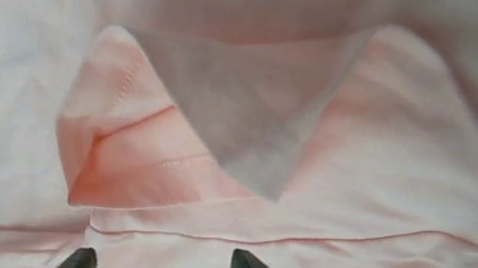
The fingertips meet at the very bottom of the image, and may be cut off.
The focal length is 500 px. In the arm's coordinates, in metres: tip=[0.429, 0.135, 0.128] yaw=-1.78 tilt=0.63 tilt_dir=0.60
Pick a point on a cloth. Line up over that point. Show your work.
Cloth: pixel (14, 78)
Spot straight below the gripper: (273, 145)
Offset right in the picture: about -0.158 m
Offset up in the picture: about 0.018 m
Picture right, in the arm's axes = (cos(yaw), sin(yaw)) = (cos(-1.78), sin(-1.78)) = (-0.208, -0.978)
Picture up, in the arm's axes = (-sin(yaw), cos(yaw)) = (0.978, -0.208)
Move = offset right * picture right + offset up * picture up = -0.158 * (-0.208, -0.978) + 0.018 * (0.978, -0.208) = (0.050, 0.151) m
New position = tip + move = (0.429, 0.135) + (0.050, 0.151) = (0.479, 0.286) m
Length of the move = sqrt(0.050^2 + 0.151^2) = 0.159 m
Already lined up (within 0.02 m)? 0.159 >= 0.02, so no
